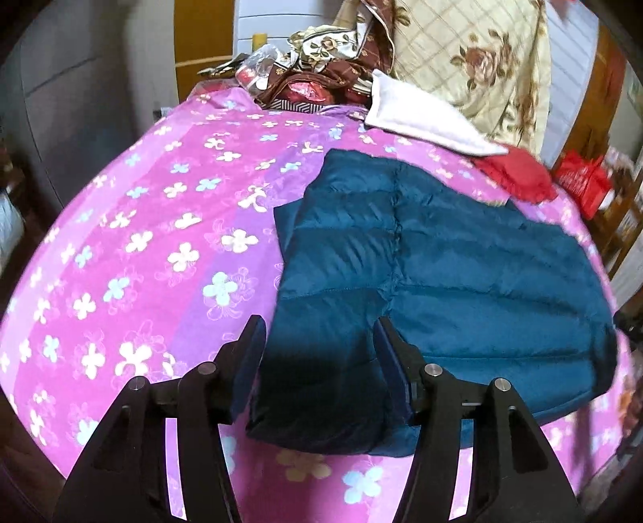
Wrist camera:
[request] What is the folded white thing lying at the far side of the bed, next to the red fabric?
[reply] A folded white cloth
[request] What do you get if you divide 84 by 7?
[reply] 12
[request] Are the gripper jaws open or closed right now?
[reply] They are open.
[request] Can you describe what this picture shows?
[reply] Two black gripper arms reach over a bed with a flowered pink and purple cover, where a dark teal puffy quilted item lies in front of a pile of assorted fabrics.
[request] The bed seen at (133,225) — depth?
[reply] Looks like 289 millimetres.
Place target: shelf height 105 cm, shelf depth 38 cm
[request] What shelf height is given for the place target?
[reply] The shelf height given is 105 cm.
